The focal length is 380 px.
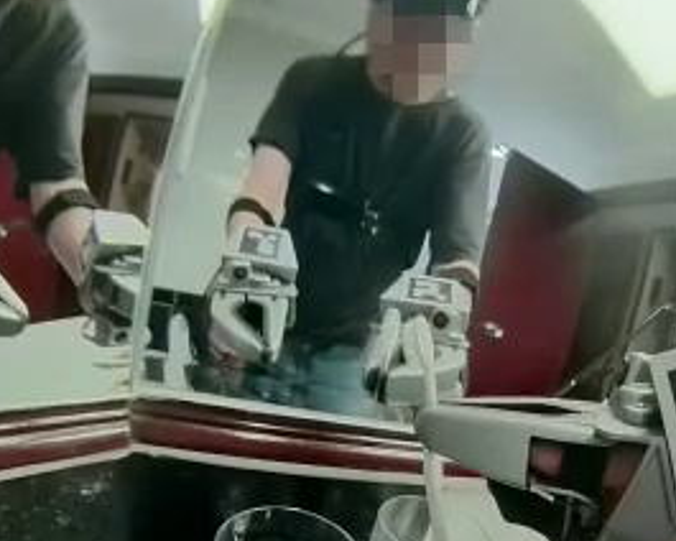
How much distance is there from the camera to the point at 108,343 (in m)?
0.203

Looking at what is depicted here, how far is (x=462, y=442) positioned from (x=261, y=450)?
0.427 ft

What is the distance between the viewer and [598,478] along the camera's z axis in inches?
5.44

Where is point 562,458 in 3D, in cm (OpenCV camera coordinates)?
(10.7, 8.3, 14.8)

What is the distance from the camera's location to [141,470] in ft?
0.688

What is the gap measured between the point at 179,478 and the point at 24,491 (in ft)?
0.316

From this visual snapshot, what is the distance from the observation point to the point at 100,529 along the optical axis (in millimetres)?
189

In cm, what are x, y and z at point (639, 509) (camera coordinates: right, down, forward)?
(12.5, 8.9, 11.1)

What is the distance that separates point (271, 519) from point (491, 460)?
12.6cm

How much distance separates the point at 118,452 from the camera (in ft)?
0.656

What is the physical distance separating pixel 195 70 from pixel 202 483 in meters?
0.262

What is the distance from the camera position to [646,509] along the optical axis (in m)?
0.108

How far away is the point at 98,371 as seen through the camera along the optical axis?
19.7 cm

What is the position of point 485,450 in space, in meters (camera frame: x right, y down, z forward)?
(0.075, 0.087, 0.169)

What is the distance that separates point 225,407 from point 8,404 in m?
0.126

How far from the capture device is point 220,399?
23.1 cm

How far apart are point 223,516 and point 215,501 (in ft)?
0.046

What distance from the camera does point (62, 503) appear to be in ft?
0.560
